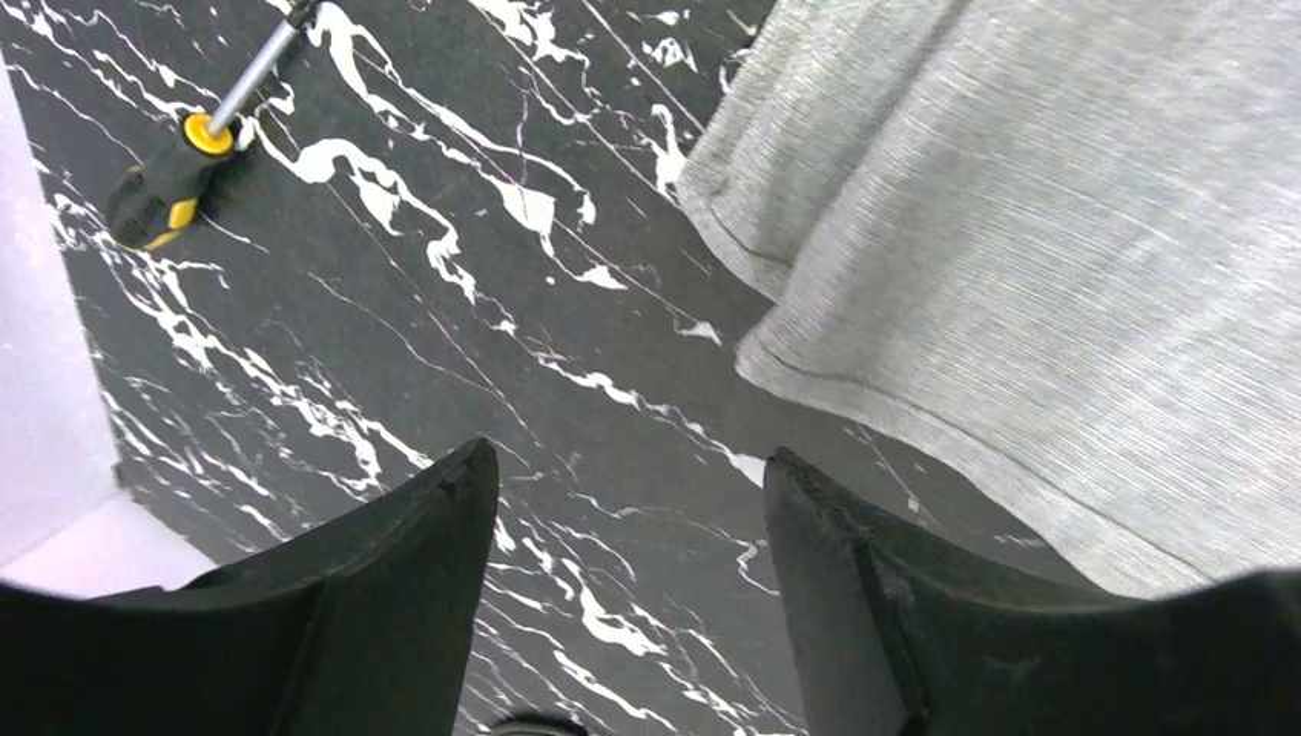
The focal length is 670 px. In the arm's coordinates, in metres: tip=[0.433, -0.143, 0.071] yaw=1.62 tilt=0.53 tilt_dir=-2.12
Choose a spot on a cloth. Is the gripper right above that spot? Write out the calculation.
Cloth: at (991, 177)
Spot straight below the gripper: (711, 342)
Error right in the picture ~ 0.059 m
Error up in the picture ~ 0.056 m
Picture right, in the arm's axes = (cos(yaw), sin(yaw)) = (cos(1.62), sin(1.62)) = (-0.049, 0.999)
Picture up, in the arm's axes = (-sin(yaw), cos(yaw)) = (-0.999, -0.049)
Move = error right * picture right + error up * picture up = 0.059 * (-0.049, 0.999) + 0.056 * (-0.999, -0.049) = (-0.059, 0.056) m
New position = tip + move = (0.433, -0.143) + (-0.059, 0.056) = (0.374, -0.087) m
Distance to move = sqrt((-0.059)**2 + 0.056**2) = 0.081 m
Lined up (within 0.02 m)? 0.081 >= 0.02, so no
